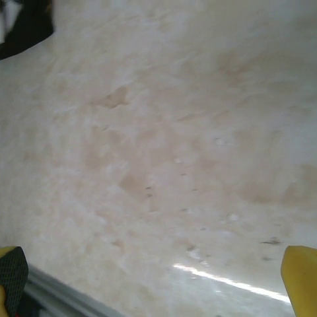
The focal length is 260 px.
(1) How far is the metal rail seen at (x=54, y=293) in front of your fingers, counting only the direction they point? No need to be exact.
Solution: 21 centimeters
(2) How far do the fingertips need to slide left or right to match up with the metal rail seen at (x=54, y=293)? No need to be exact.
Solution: left by 16 centimeters
